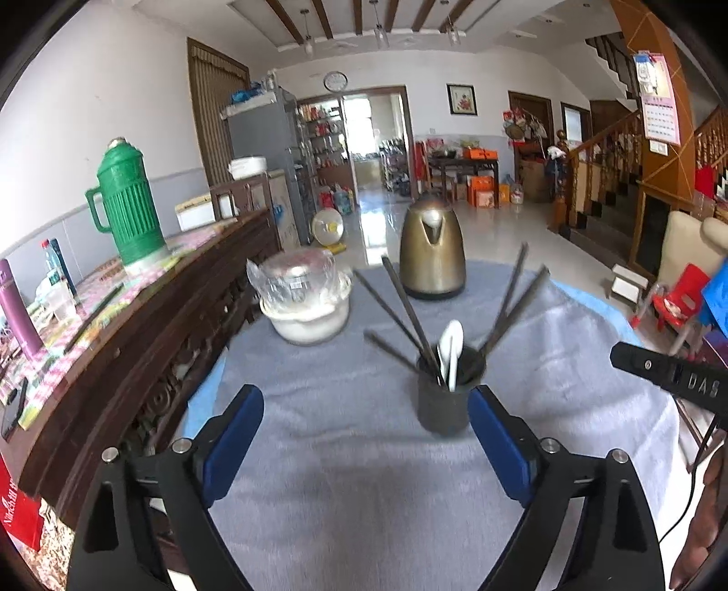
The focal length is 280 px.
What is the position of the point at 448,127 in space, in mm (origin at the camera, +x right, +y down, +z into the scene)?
(1349, -2928, 3565)

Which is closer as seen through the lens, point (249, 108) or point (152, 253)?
point (152, 253)

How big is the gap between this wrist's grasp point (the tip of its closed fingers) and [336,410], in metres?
0.277

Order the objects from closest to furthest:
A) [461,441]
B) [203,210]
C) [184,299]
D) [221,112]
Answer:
1. [461,441]
2. [184,299]
3. [203,210]
4. [221,112]

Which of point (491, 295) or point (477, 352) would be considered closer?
point (477, 352)

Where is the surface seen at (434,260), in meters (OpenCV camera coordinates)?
(0.142, -0.104, 0.542)

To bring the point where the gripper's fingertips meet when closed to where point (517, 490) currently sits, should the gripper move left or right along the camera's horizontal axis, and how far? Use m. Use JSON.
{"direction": "right", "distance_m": 0.046}

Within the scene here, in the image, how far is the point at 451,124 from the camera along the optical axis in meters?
3.535

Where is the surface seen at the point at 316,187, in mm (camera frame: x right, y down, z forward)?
(-650, -1737, 3589)

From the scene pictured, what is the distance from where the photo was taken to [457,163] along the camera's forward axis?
3.428 meters

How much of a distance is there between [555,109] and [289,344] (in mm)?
5749

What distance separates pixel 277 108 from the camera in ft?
6.916

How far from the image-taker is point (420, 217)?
522 mm

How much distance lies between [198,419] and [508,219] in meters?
3.680

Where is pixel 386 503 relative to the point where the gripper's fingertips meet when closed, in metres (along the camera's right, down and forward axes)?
(0.025, 0.178, 0.127)

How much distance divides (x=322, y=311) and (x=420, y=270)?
22.7 cm

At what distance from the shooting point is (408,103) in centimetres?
339.3

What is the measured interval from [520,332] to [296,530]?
47.5 cm

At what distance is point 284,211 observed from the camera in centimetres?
223.0

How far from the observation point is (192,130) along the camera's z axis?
1.636 meters

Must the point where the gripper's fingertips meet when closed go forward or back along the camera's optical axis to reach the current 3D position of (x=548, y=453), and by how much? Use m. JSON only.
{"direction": "back", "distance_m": 0.069}

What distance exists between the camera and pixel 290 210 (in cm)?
245.5

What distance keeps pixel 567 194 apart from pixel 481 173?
163.9 centimetres

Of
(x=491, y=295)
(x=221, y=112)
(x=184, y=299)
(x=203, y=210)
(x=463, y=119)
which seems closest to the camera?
(x=184, y=299)

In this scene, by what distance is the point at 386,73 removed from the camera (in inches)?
122.22

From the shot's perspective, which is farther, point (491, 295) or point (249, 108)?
point (249, 108)

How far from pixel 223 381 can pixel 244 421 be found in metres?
0.430
